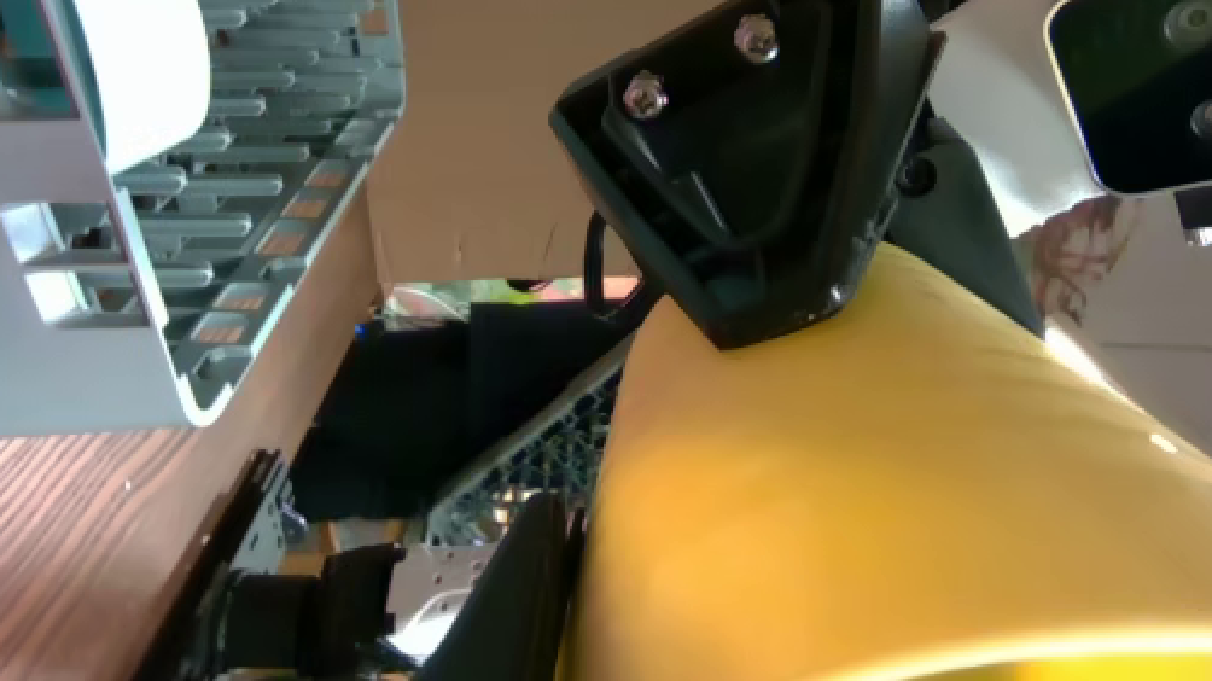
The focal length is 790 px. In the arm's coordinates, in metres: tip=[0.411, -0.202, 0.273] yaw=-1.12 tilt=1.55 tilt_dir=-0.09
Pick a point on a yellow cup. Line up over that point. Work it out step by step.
Yellow cup: pixel (894, 513)
Where the gripper would land: left of the image
Error right in the image ≈ -0.039 m, after correcting for the viewing angle (in raw pixels, the point is right of the landing spot)
Error up in the image ≈ -0.008 m
Image right, in the arm's axes = (cos(yaw), sin(yaw)) = (cos(-1.12), sin(-1.12)) = (0.436, -0.900)
Image up, in the arm's axes = (-sin(yaw), cos(yaw)) = (0.900, 0.436)
Move = error right × image right + error up × image up = -0.039 × (0.436, -0.900) + (-0.008) × (0.900, 0.436) = (-0.024, 0.032) m
New position = tip + move = (0.411, -0.202) + (-0.024, 0.032) = (0.387, -0.170) m
Distance to move = √((-0.024)² + 0.032²) = 0.040 m
Lined up before moving (within 0.02 m)? 0.040 ≥ 0.02, so no
